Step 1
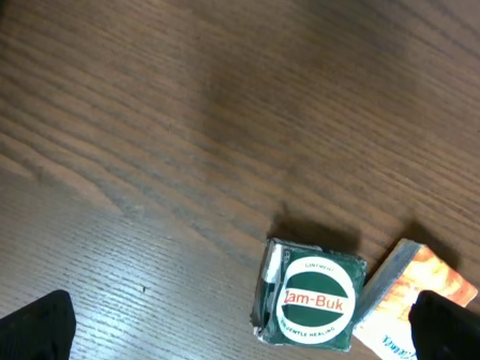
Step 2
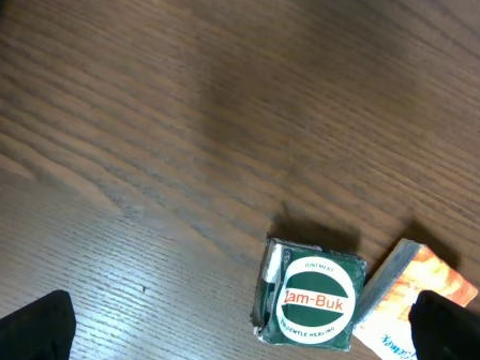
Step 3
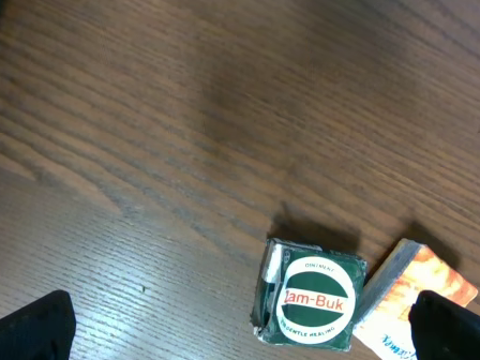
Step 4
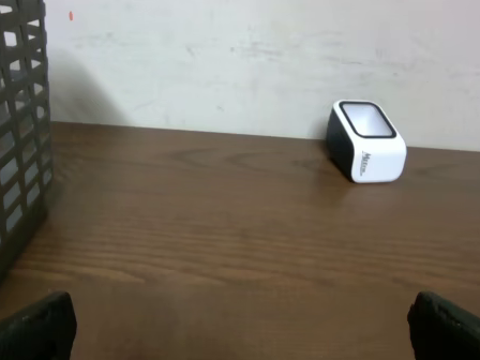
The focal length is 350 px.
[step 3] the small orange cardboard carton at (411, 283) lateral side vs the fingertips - Right.
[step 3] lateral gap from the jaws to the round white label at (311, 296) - Right 4.5 centimeters.
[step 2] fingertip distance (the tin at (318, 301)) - 13.5 centimeters.
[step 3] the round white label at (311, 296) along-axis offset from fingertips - 9.5 centimeters.
